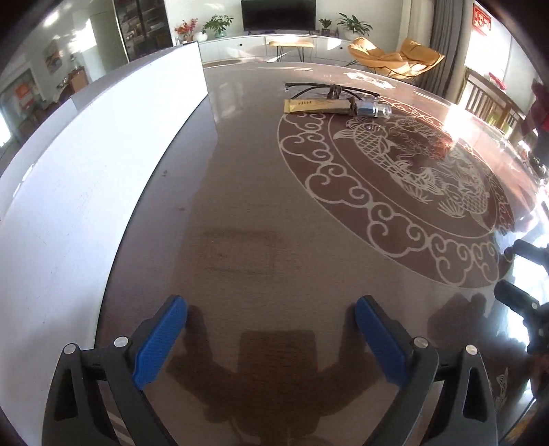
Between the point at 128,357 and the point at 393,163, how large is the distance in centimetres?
24.4

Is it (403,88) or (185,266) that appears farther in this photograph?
(403,88)

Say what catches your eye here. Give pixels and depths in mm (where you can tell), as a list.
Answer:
- wooden chair [491, 100]
- round glass table [257, 206]
- gold sachet [309, 105]: 219 mm
- brown cord [336, 92]
- silver cylinder [374, 110]: 204 mm
- long white board [86, 178]

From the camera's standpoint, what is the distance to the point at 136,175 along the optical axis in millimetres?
153

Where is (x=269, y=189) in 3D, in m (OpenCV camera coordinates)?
(0.000, -0.037, 0.160)

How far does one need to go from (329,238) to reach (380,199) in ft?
0.202

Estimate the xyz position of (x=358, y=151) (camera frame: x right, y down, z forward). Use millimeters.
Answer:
(87, -85, 183)

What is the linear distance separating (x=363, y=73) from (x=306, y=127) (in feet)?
1.154

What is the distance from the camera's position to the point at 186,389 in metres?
0.092

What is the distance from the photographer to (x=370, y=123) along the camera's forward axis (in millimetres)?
215

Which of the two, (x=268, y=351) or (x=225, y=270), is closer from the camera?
(x=268, y=351)

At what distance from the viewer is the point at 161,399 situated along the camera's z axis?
0.286 feet

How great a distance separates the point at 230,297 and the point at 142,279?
0.217 ft

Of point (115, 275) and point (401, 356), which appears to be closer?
point (401, 356)

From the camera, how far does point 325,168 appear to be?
0.560 feet

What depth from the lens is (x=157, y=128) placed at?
6.70 inches

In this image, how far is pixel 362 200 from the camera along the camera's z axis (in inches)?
6.00

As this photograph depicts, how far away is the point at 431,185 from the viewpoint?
16.2cm
